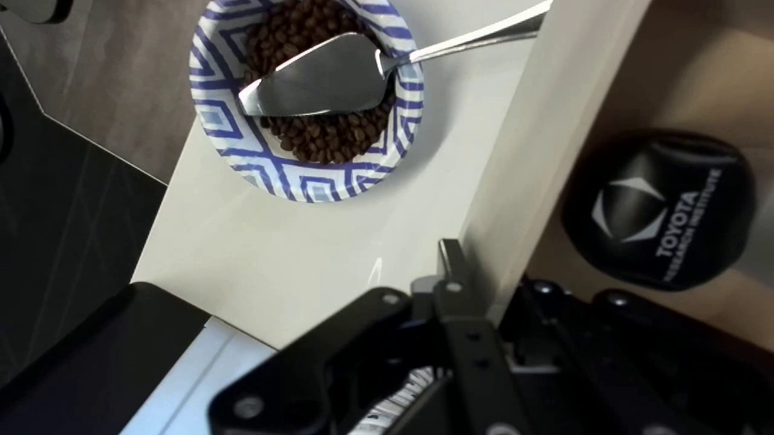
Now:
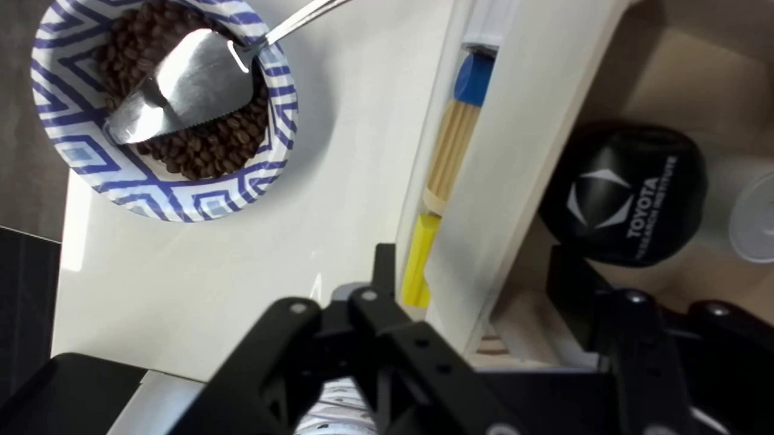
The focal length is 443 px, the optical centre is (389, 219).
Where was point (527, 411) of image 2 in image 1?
on the gripper
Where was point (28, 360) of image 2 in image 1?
[69, 259]
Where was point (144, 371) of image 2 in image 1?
[208, 315]
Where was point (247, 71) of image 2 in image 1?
[384, 79]
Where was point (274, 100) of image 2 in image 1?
[401, 111]
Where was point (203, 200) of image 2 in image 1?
[309, 184]
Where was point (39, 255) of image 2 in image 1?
[100, 167]
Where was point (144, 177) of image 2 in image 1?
[260, 149]
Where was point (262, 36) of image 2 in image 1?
[408, 53]
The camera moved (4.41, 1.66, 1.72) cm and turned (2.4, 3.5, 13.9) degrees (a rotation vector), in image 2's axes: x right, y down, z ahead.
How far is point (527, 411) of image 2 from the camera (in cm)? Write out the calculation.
Match in image 1: it moves with the camera, so can't triangulate
Depth by eye ≈ 8.4 cm
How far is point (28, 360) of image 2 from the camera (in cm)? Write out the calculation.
Match in image 1: (69, 259)
Lens distortion: small
Without the rotation = (69, 259) rotated by (-2.4, -3.5, -13.9) degrees = (46, 363)
Shift in x = 46 − 28 = 18 px
Pixels from centre = 46 − 389 = -343 px
Depth = (focal length × move right − pixels from centre × move ahead) ÷ shift = (443 × 4.41 − (-343) × 1.72) ÷ 18 = (1953.63 − (-589.96)) ÷ 18 = 2543.59 ÷ 18 = 141.3 cm
